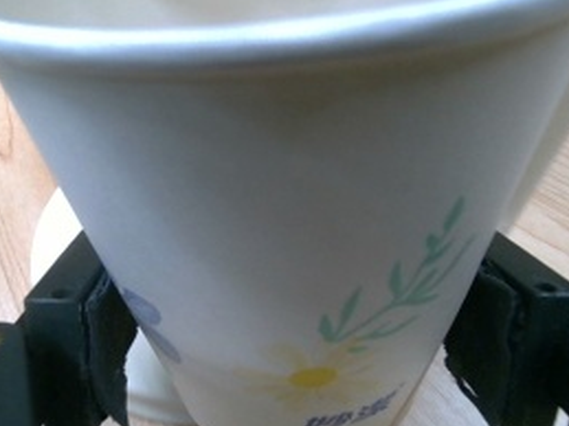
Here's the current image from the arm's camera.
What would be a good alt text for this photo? A close-up of a pale paper cup with a floral print between two black gripper fingers.
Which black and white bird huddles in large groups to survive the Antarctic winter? The emperor penguin huddles in large groups to survive the Antarctic winter.
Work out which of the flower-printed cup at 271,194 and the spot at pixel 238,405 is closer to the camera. flower-printed cup at 271,194
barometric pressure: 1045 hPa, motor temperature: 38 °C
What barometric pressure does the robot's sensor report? The sensor reports a barometric pressure of 1045 hPa.
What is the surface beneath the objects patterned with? Light wood grain
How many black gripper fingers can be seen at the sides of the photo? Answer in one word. Two
